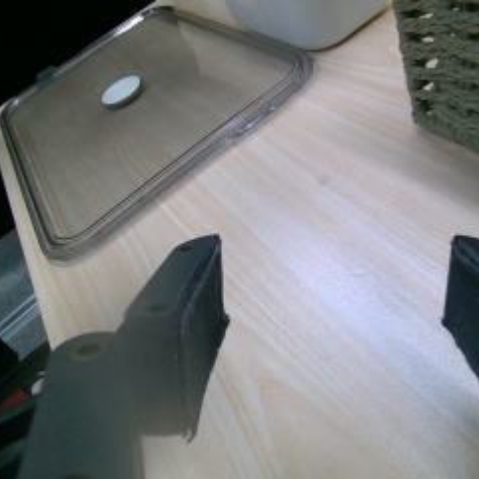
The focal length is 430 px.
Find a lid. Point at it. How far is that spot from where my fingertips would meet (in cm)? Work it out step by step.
Where the fingertips would meet: pixel (330, 263), depth ≈ 11.2 cm
Lid: pixel (174, 84), depth ≈ 33.4 cm
Ahead = object depth − fingertip depth = 33.4 − 11.2 = 22.2 cm
Right of the fingertips ≈ -10.3 cm
Down from the fingertips ≈ -12.5 cm
Straight-line distance = √(ahead² + right² + down²) = √(22.2² + (-10.3)² + (-12.5)²) = 27.5 cm
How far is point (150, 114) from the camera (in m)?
0.317
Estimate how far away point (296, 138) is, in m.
0.239
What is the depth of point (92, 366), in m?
0.064
